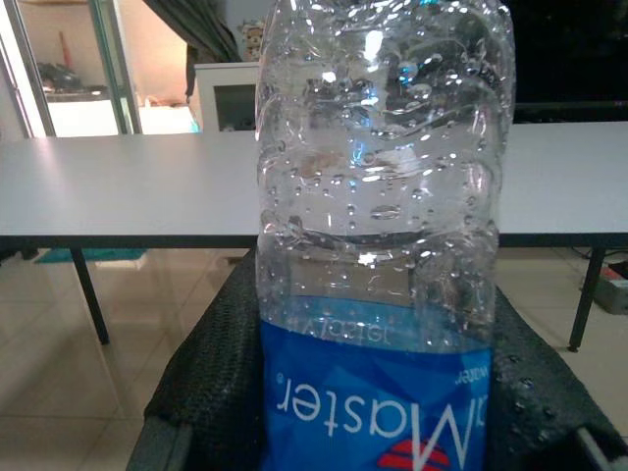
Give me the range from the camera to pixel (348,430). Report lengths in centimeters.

Roughly 6.1 centimeters.

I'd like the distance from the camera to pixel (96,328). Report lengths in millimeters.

About 1170 millimeters.

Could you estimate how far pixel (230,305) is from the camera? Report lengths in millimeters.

It's 72 millimeters away.

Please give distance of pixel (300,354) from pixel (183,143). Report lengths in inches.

About 36.8 inches.

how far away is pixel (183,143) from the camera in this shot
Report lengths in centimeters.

91.5 centimeters, roughly.

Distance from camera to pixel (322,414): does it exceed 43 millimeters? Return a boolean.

True

